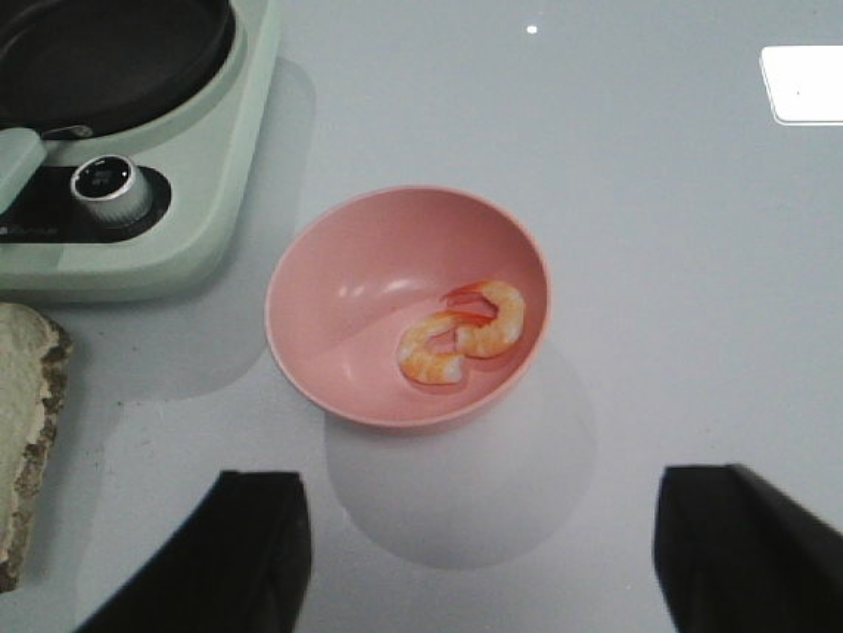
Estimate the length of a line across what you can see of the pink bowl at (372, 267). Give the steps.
Actual size ≈ 13.1 cm
Opposite edges: (266, 307), (548, 307)
Size in the image = 548 - 266 = 282 px
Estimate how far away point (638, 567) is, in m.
0.327
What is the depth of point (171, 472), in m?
0.360
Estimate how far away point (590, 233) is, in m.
0.426
